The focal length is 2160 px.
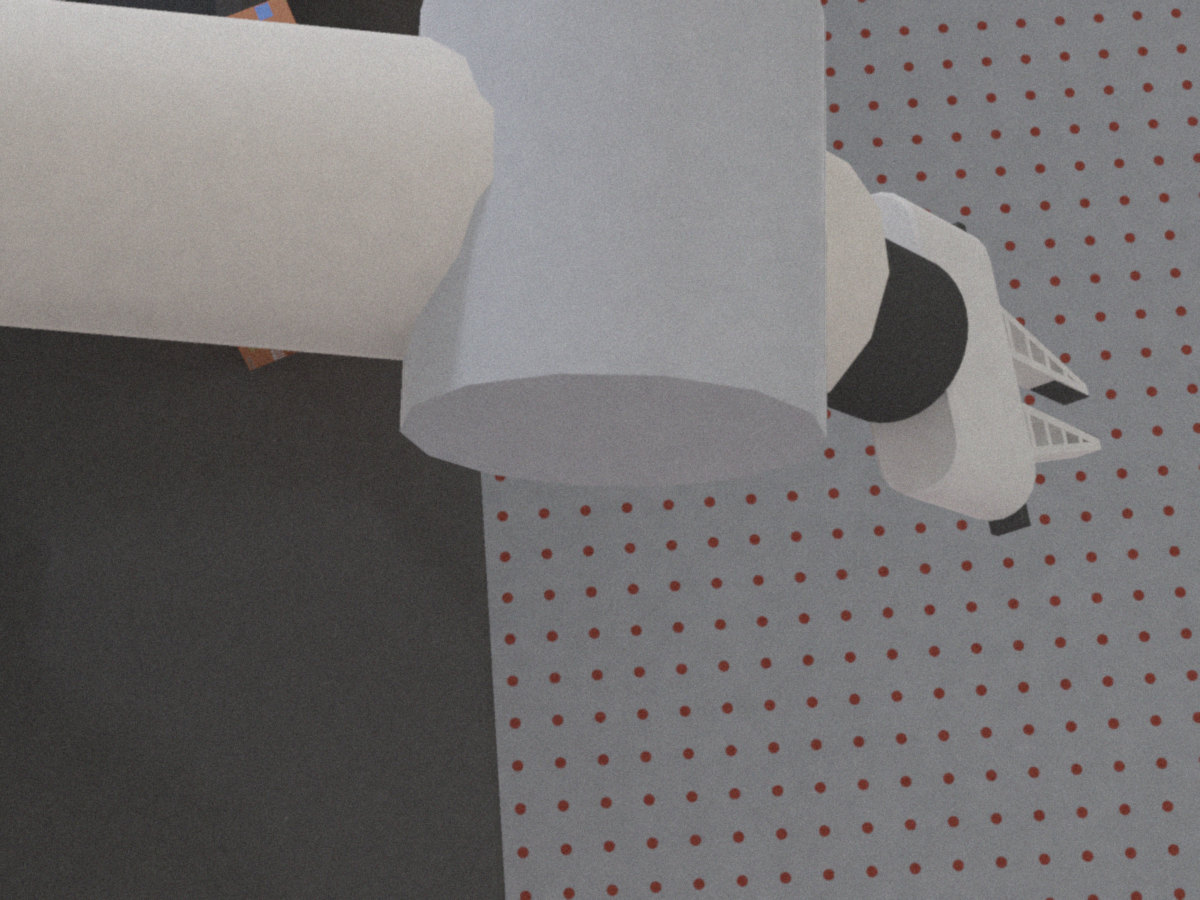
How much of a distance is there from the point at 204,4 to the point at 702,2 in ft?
1.79

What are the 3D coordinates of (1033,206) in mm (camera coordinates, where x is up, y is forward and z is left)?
(220, 1948, -391)

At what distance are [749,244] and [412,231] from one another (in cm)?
8.2

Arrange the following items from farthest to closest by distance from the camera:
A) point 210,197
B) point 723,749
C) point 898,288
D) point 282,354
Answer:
point 723,749
point 282,354
point 898,288
point 210,197

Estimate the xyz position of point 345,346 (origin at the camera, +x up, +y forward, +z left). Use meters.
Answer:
(0.026, 0.553, 0.065)

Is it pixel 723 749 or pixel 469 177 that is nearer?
pixel 469 177

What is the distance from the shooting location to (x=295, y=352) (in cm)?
98.1

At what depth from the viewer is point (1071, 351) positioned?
1913 mm

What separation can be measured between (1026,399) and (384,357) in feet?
4.59

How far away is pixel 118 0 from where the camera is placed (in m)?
1.02

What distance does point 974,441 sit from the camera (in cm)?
67.5

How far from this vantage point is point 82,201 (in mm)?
521

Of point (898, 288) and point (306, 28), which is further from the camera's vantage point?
point (898, 288)

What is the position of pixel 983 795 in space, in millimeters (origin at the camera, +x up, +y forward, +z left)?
(-290, 1812, -322)

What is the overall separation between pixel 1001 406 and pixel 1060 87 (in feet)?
4.43

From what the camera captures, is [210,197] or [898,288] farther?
[898,288]

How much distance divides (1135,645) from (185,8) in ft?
3.66

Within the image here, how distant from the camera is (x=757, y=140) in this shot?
530 mm

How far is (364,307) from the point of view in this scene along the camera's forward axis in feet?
1.76

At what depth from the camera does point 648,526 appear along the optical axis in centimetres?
187.3

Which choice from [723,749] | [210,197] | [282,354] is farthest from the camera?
[723,749]

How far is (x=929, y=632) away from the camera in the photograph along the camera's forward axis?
6.063 ft

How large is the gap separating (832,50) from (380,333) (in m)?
1.50
